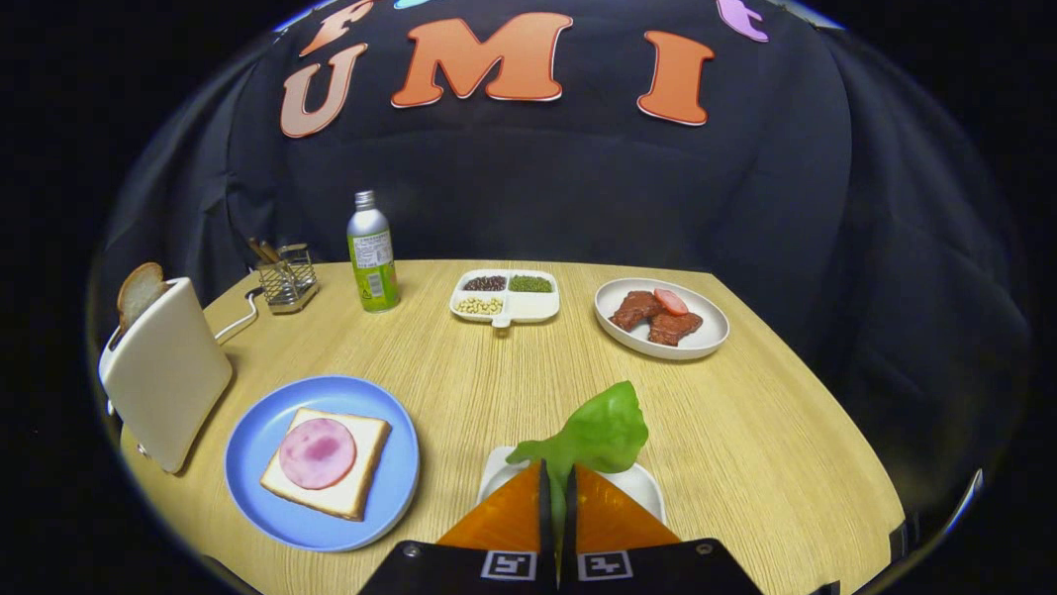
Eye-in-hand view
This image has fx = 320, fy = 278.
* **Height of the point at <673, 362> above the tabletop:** 0.0 centimeters.
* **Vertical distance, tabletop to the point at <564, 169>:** 22.3 centimeters.
